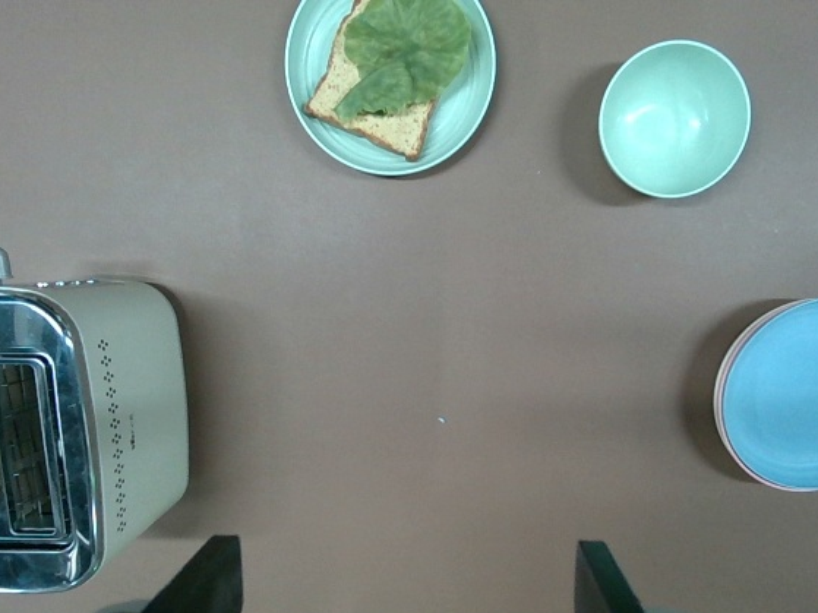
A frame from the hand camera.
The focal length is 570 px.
Q: What distance separates the toaster from the camera?
A: 0.437 m
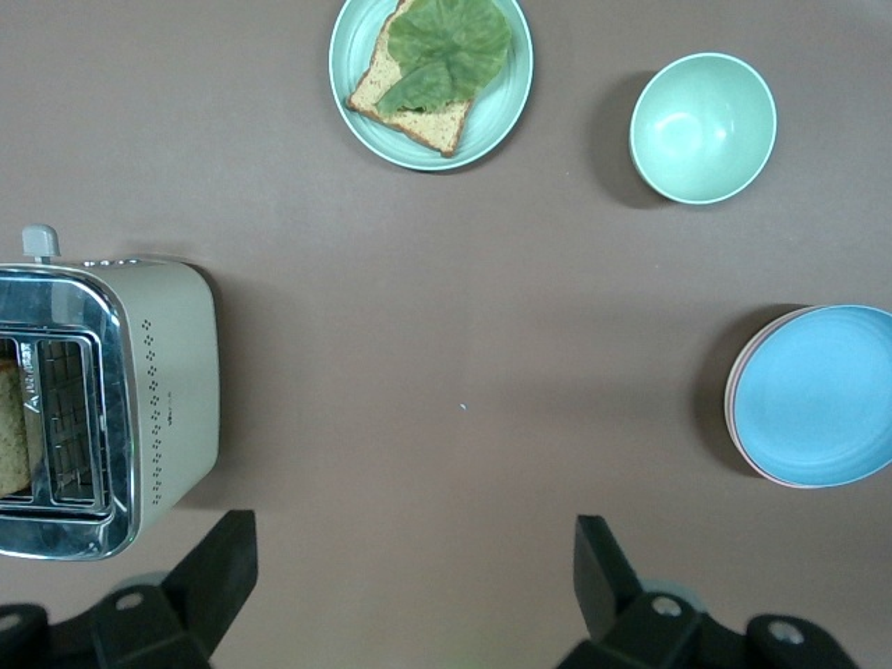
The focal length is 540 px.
Q: What distance separates the toaster from the camera?
A: 0.432 m
